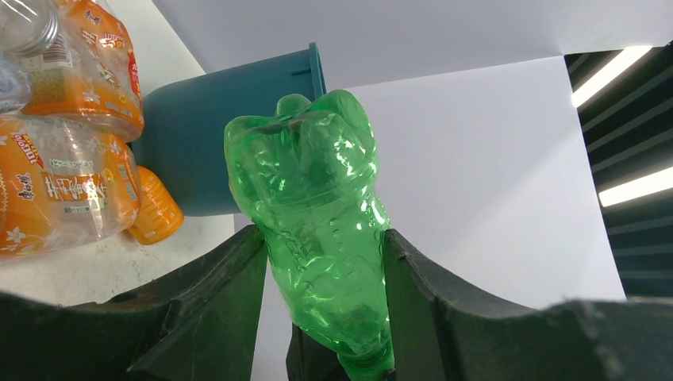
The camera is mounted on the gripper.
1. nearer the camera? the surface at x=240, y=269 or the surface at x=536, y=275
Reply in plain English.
Measured from the camera, the closer of the surface at x=240, y=269 and the surface at x=536, y=275 is the surface at x=240, y=269.
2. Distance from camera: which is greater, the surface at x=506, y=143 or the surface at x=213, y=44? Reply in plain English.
When the surface at x=506, y=143 and the surface at x=213, y=44 are compared by camera distance, the farther is the surface at x=506, y=143.
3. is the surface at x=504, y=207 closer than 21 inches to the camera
No.
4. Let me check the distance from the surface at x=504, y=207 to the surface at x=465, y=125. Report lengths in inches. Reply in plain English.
The Euclidean distance from the surface at x=504, y=207 to the surface at x=465, y=125 measures 9.2 inches.
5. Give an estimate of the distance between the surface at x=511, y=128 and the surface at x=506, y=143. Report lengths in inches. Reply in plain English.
The distance from the surface at x=511, y=128 to the surface at x=506, y=143 is 1.8 inches.
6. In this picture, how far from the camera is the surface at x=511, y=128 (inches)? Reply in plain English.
The depth of the surface at x=511, y=128 is 35.3 inches.
